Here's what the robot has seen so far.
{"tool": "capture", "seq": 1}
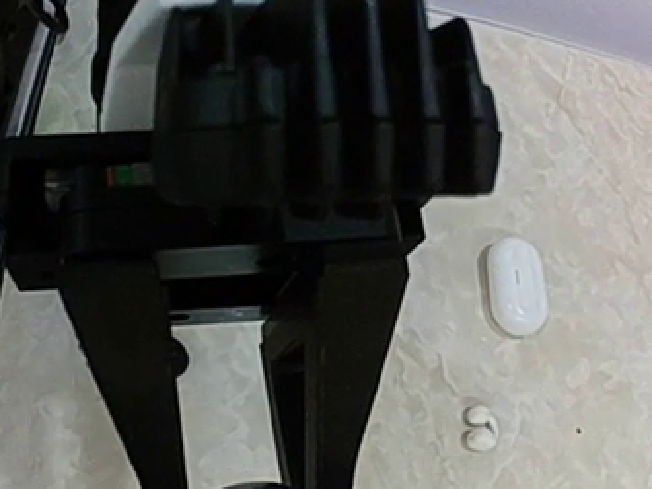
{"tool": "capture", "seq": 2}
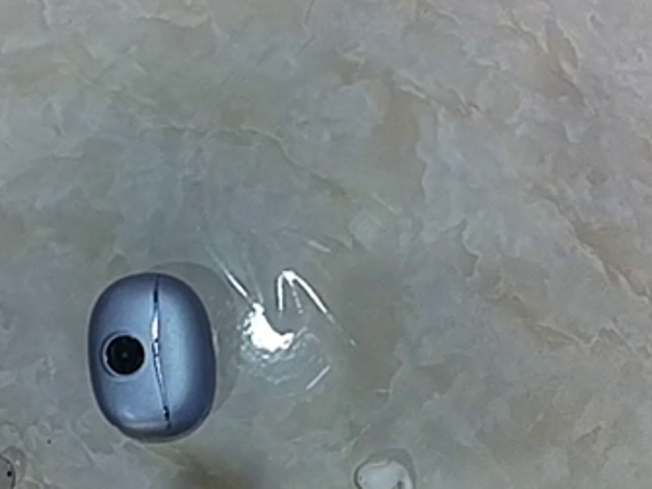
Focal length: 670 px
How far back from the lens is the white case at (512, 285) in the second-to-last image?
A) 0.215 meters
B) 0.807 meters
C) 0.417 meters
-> C
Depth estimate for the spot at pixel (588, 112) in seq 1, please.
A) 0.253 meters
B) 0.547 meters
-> B
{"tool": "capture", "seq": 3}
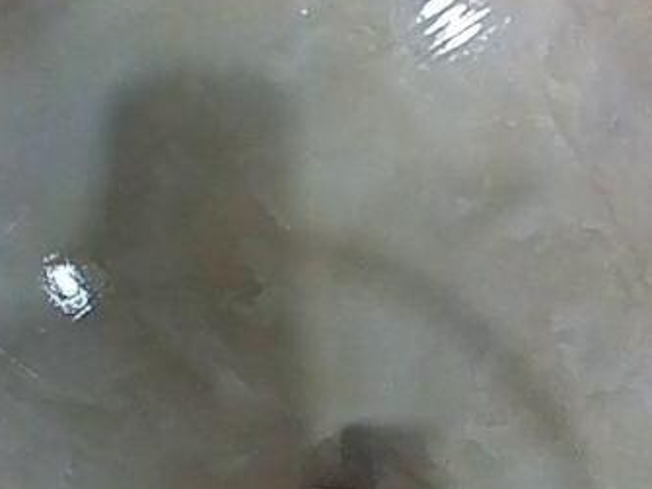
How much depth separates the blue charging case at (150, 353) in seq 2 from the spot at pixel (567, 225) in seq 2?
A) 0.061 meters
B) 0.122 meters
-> A
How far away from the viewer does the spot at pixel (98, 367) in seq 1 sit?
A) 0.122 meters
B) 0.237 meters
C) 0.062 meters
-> A
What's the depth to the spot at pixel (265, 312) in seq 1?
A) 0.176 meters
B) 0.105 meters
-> A
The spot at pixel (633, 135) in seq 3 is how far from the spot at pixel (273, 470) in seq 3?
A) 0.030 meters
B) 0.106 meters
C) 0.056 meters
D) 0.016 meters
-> B
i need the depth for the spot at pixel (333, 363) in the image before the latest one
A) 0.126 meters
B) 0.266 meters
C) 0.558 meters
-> B
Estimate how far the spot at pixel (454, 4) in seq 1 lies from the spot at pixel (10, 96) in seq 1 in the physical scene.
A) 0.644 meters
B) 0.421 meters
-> B
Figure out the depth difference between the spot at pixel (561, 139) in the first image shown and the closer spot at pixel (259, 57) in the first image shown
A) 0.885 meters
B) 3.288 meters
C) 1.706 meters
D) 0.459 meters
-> D
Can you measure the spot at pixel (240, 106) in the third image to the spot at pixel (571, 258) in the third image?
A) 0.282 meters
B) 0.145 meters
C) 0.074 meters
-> C
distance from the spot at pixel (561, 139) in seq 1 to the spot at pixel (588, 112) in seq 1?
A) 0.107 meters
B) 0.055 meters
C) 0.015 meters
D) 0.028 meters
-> B
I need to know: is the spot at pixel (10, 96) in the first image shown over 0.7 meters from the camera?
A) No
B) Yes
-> A
